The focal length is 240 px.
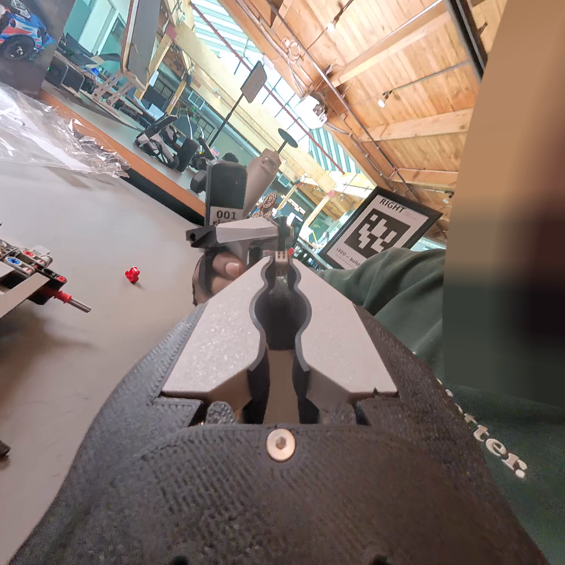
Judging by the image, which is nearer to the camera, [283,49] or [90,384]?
[90,384]

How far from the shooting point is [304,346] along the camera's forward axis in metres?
0.078

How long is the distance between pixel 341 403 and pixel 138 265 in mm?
333

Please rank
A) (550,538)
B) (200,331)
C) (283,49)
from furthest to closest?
(283,49) > (550,538) > (200,331)

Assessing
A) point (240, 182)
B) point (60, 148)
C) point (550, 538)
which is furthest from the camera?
point (60, 148)

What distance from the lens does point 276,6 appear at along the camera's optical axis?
3.842 metres

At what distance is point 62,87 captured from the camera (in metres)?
0.628

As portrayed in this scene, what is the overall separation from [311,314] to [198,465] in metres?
0.058

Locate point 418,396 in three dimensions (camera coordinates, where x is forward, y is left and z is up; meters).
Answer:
(0.063, -0.036, -0.030)

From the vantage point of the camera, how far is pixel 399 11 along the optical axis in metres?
2.678

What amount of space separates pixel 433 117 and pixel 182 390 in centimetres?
485.6

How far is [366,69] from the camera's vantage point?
12.094 ft

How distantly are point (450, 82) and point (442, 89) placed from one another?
0.544ft

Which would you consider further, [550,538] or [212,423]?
[550,538]

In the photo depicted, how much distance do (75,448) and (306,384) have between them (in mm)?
149

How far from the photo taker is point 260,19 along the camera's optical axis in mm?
3987

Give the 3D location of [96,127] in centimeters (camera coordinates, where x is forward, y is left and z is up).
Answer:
(51.6, 40.5, 33.7)

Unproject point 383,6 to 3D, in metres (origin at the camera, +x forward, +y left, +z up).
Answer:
(2.756, -1.172, 3.211)

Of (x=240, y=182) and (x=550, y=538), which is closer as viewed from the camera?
(x=550, y=538)

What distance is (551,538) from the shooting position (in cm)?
14.8

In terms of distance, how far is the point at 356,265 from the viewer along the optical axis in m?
0.771

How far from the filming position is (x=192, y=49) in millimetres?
4769

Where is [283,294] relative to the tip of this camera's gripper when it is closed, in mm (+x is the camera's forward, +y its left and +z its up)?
(226, -1, -34)

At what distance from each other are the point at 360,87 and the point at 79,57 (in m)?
4.031

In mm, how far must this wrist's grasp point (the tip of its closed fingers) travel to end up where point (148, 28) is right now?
1325

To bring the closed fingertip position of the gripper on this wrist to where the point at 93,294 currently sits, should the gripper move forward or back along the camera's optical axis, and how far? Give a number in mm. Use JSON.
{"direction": "forward", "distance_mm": 74}

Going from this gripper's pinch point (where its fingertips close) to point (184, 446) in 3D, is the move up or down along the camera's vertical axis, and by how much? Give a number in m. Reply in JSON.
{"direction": "down", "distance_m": 0.049}
